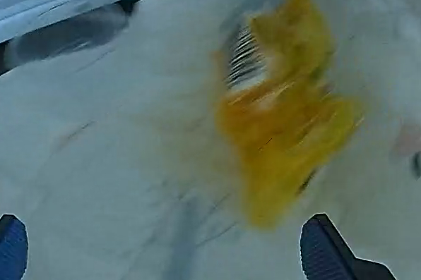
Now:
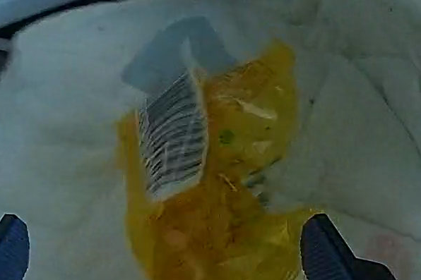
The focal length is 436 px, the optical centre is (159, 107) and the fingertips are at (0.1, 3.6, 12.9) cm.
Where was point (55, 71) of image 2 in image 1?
[169, 25]
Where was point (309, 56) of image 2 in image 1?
[346, 14]
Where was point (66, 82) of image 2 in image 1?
[177, 32]
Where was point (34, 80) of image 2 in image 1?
[152, 32]
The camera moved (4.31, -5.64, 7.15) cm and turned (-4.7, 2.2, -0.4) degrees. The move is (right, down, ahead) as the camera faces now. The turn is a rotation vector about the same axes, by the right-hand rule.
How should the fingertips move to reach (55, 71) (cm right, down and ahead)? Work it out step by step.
In image 1: (169, 25)
Lens distortion: small
Without the rotation = (169, 25) rotated by (4.7, -2.2, 0.4) degrees = (153, -13)
Parallax in x = 153 - 55 = 98 px
Pixels from centre = 153 - 159 = -6 px
Depth = (focal length * move right - pixels from centre * move ahead) / parallax = (436 * 4.31 - (-6) * 7.15) / 98 = (1879.16 - (-42.9)) / 98 = 1922.06 / 98 = 19.6 cm
Right of the camera = (x - centre x) * depth / focal length = (55 - 159) * 19.6 / 436 = -4.7 cm
Down from the camera = (y - centre y) * depth / focal length = (71 - 107) * 19.6 / 436 = -1.6 cm
Offset = (right, down, depth) - fingertips = (-4.7, -1.6, 19.6) - (0.1, 3.6, 12.9) = (-4.8, -5.2, 6.7) cm
Would the fingertips close on that exact spot? no
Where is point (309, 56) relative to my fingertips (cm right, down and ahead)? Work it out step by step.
In image 1: (346, 14)
Lens distortion: too large to triangulate
Depth by eye: about 17.8 cm
Right of the camera: about 6.4 cm
Down from the camera: about -2.2 cm
Offset = (right, down, depth) - fingertips = (6.4, -2.2, 17.8) - (0.1, 3.6, 12.9) = (6.3, -5.8, 4.9) cm
Would the fingertips close on that exact spot? no
